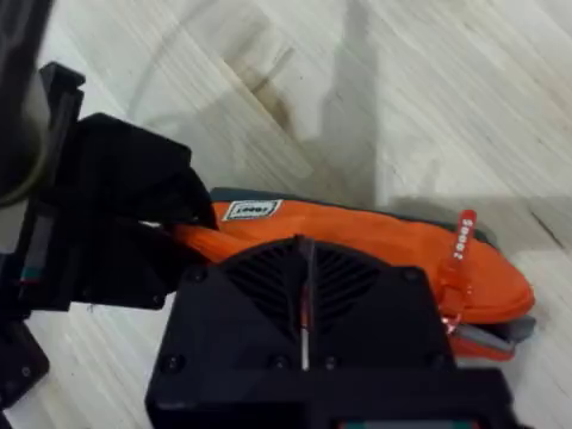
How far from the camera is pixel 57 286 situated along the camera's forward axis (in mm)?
173

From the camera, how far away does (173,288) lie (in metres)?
0.23

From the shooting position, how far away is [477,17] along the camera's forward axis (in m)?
0.29

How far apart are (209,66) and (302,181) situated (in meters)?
0.12

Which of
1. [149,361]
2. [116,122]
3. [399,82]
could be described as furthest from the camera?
[149,361]

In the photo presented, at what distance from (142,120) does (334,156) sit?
0.16 meters

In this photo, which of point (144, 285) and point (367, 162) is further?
point (367, 162)

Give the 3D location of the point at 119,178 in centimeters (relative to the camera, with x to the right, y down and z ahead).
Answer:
(-7.8, -1.7, 20.9)

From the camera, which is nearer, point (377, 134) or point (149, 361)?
point (377, 134)

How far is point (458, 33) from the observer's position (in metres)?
0.29

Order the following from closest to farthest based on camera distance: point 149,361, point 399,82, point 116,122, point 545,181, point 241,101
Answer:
point 116,122
point 545,181
point 399,82
point 241,101
point 149,361

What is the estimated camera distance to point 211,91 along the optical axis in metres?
0.35

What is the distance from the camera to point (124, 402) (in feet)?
1.21

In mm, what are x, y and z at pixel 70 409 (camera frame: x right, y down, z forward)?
(-185, 168, 385)

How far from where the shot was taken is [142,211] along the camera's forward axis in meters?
0.23

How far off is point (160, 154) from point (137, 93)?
6.63 inches

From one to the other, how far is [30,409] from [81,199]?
0.31m

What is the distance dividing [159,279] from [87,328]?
0.670ft

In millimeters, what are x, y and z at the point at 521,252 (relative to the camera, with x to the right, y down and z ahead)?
(156, 25, 284)

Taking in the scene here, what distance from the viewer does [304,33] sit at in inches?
12.80

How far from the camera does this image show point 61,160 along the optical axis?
0.599ft

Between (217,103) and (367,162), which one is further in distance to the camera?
(217,103)

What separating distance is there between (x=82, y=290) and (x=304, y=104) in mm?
204
